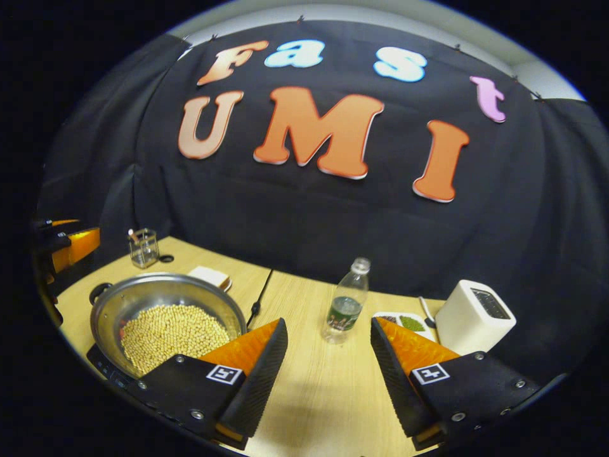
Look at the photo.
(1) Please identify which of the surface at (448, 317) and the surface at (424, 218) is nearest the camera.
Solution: the surface at (448, 317)
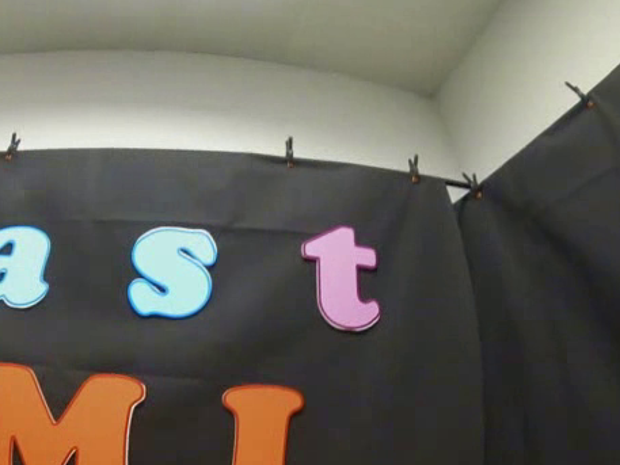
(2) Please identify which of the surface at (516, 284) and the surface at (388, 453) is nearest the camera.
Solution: the surface at (388, 453)
